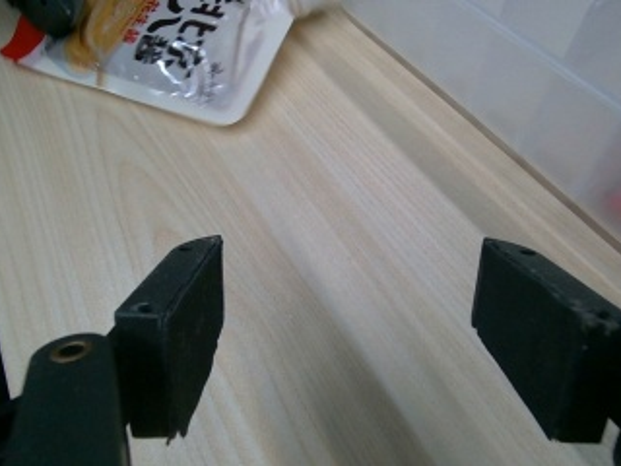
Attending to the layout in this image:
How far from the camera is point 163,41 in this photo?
8.13 inches

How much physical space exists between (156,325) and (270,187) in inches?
4.40

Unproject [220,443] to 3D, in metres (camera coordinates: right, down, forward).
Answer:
(-0.027, 0.064, 0.127)

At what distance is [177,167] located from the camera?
18.3 cm

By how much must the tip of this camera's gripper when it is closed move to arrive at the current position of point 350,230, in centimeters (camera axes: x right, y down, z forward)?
(0.6, -0.8, 4.4)

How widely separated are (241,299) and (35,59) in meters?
0.191

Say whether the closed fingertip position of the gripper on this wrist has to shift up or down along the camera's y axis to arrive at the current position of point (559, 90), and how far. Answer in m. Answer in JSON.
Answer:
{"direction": "up", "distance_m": 0.047}

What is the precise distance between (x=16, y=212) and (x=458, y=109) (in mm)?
195

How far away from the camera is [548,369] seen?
73 mm

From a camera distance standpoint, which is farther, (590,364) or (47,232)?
(47,232)

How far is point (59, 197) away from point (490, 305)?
0.178 meters

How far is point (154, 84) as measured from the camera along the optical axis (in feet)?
0.681

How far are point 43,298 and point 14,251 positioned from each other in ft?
0.097

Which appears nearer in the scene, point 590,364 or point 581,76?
point 590,364

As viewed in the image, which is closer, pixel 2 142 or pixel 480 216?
pixel 480 216

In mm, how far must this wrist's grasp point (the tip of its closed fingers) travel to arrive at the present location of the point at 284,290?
42

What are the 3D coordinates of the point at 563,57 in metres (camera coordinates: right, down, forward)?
(0.072, -0.050, 0.120)

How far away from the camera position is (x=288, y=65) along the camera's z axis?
0.204 m

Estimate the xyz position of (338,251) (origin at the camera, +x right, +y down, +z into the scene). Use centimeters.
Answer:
(1.0, 0.7, 15.3)

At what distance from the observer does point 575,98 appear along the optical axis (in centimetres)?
11.5

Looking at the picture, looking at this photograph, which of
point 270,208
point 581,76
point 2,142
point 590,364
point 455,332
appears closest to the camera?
point 590,364

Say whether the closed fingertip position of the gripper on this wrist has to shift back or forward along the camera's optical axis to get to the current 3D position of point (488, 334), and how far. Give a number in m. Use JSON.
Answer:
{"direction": "back", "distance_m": 0.019}

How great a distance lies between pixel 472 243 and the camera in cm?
14.8

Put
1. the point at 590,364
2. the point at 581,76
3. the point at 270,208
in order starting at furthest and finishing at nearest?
the point at 270,208 → the point at 581,76 → the point at 590,364

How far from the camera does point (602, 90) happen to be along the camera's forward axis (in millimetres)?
107

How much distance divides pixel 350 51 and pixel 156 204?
0.116 meters

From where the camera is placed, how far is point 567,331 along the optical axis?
68 millimetres
